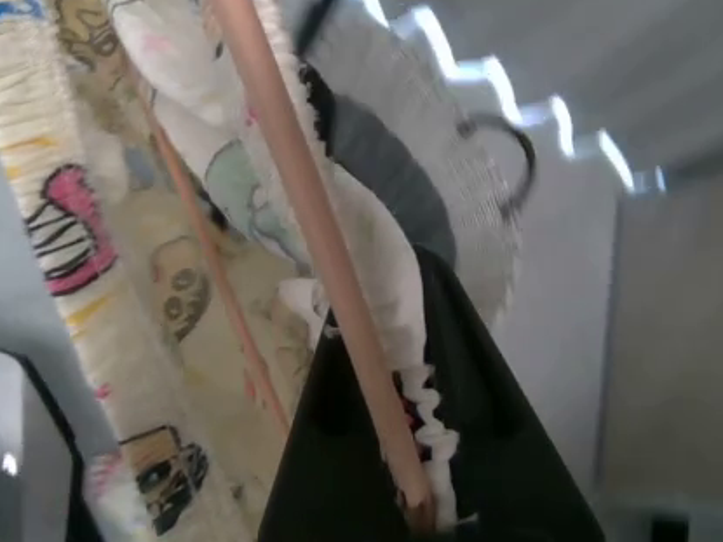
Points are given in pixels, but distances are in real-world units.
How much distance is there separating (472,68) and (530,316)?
63.9 cm

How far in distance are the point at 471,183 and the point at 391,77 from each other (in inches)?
7.95

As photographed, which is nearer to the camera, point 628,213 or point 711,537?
point 711,537

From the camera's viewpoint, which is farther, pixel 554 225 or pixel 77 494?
pixel 554 225

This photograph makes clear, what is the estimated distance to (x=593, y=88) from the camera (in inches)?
55.37

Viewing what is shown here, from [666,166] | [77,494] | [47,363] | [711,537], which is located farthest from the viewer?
[666,166]

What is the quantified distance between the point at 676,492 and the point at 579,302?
47.6 cm

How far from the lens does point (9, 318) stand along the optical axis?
0.895 metres

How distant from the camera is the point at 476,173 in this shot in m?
0.842

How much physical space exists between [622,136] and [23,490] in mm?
1537

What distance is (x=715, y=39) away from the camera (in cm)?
118.8

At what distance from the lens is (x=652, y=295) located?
56.24 inches

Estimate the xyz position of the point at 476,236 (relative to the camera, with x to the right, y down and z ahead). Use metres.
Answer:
(0.173, -0.053, 0.868)

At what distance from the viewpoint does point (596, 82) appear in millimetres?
1393

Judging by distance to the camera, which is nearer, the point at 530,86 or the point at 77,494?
the point at 77,494

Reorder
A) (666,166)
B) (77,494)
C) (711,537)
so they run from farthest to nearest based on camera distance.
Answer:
1. (666,166)
2. (711,537)
3. (77,494)

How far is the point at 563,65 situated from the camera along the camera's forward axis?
137.2cm

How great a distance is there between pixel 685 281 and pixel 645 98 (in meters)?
0.451

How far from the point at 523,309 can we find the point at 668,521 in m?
0.630

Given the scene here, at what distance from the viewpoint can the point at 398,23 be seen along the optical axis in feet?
4.533

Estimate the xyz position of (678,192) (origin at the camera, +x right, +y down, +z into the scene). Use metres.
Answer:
(0.820, -0.203, 1.486)

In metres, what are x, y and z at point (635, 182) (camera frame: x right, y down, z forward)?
(0.766, -0.250, 1.610)

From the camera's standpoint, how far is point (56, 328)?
923 millimetres
